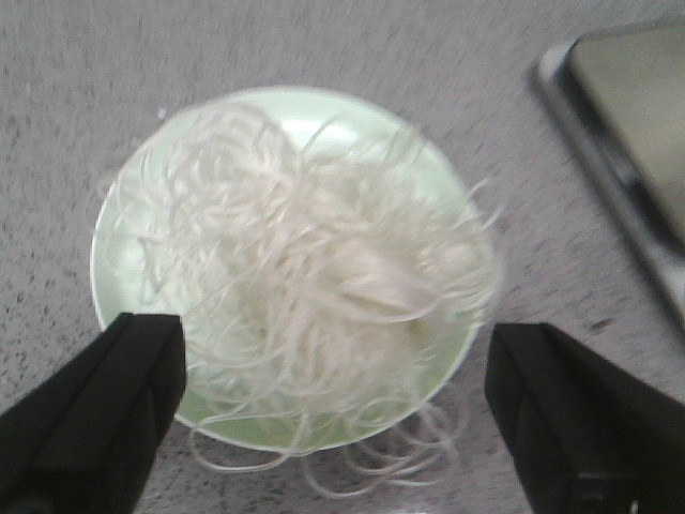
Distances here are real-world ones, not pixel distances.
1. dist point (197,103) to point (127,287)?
11.2 centimeters
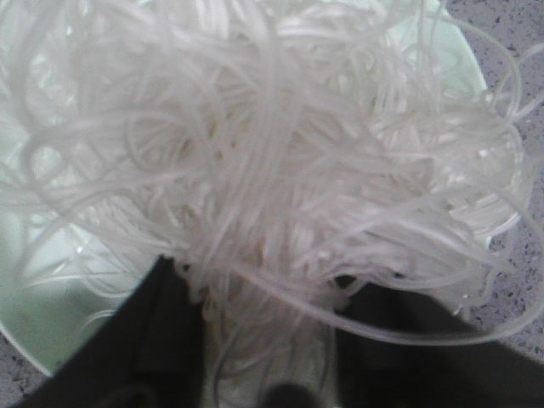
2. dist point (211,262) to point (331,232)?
2.9 centimeters
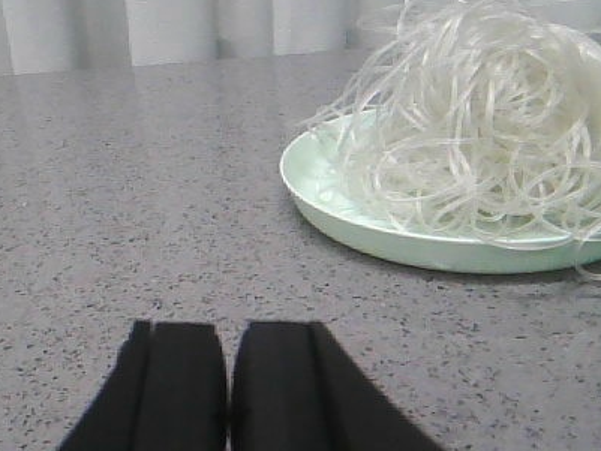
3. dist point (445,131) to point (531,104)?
3.5 centimeters
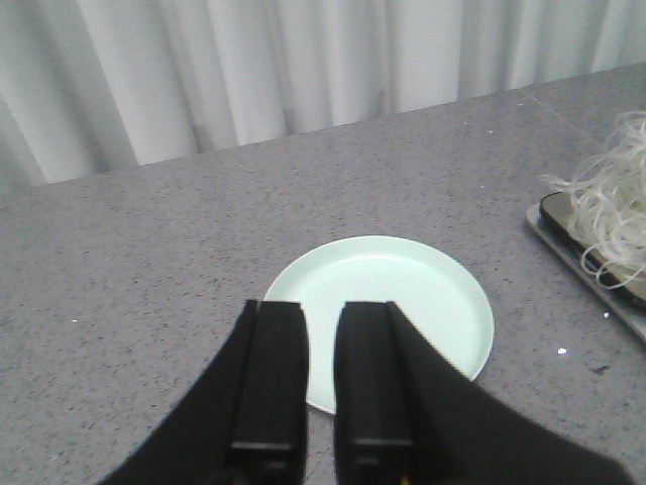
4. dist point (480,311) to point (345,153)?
29.8 centimeters
